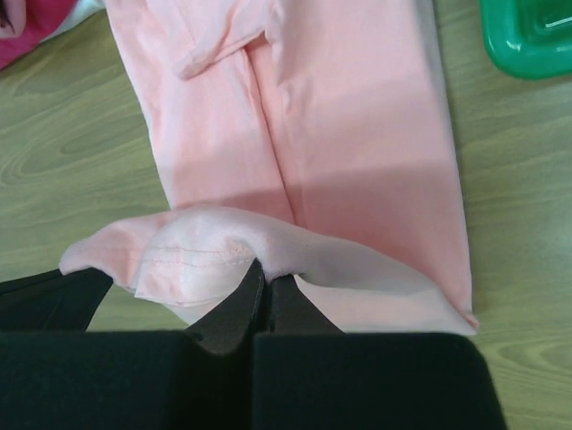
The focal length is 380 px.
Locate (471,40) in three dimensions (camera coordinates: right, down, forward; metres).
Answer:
(0.094, -0.088, 0.189)

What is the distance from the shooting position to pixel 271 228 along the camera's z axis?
14.7cm

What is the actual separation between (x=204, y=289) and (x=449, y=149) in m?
0.147

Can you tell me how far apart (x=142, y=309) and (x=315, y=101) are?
29.4cm

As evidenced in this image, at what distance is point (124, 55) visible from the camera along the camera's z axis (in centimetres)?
28.6

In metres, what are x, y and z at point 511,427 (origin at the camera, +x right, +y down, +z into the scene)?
(0.143, 0.135, 0.235)

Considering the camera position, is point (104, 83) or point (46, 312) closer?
point (46, 312)

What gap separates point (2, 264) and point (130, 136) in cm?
37.6

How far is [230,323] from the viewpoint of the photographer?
0.085 metres

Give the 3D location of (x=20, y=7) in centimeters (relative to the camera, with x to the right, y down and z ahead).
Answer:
(-17.6, -13.8, 24.8)

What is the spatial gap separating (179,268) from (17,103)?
369mm

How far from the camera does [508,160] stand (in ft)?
0.642

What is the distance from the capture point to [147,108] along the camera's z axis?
296 mm

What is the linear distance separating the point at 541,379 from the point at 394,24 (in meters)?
0.219

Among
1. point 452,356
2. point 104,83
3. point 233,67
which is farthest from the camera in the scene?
point 104,83

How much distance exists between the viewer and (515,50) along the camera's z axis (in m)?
0.132

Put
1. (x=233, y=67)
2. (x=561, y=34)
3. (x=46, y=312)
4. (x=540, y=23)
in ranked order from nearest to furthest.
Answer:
(x=561, y=34)
(x=540, y=23)
(x=46, y=312)
(x=233, y=67)

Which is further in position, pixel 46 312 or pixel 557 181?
pixel 46 312

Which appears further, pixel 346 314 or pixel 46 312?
pixel 346 314

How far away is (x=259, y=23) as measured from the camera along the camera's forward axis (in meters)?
0.220

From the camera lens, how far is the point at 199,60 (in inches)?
9.93

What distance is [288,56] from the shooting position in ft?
0.727
